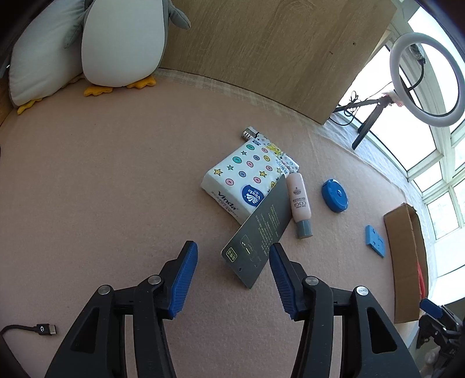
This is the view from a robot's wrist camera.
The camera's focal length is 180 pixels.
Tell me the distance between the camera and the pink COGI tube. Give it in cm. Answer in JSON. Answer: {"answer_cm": 17.5}
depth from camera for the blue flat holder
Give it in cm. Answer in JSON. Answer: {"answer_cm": 22.7}
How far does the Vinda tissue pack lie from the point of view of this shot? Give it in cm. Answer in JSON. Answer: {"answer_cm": 14.5}
